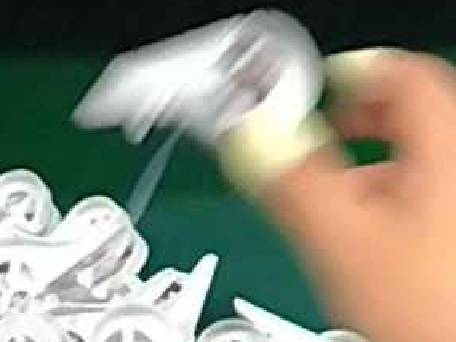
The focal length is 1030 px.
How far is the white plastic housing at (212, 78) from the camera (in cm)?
38.6
